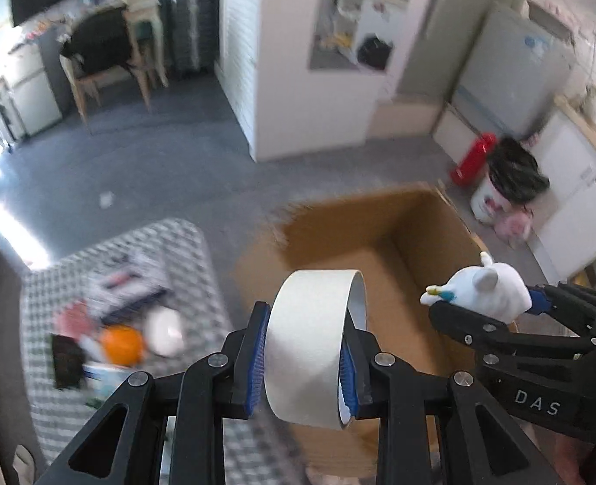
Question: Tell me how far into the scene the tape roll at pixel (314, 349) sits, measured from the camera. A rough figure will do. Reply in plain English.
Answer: The distance from the camera to the tape roll at pixel (314, 349) is 0.10 m.

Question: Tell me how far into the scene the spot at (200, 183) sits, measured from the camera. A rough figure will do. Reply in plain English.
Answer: The distance from the camera to the spot at (200, 183) is 1.11 m.

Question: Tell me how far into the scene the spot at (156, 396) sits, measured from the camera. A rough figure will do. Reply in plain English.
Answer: The distance from the camera to the spot at (156, 396) is 0.06 m.

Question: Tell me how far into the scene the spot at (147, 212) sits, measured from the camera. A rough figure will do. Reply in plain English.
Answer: The distance from the camera to the spot at (147, 212) is 1.00 m.

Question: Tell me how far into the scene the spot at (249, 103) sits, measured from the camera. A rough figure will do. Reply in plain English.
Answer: The distance from the camera to the spot at (249, 103) is 1.05 m.

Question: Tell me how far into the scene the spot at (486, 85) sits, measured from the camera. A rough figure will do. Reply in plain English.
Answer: The distance from the camera to the spot at (486, 85) is 1.03 m.

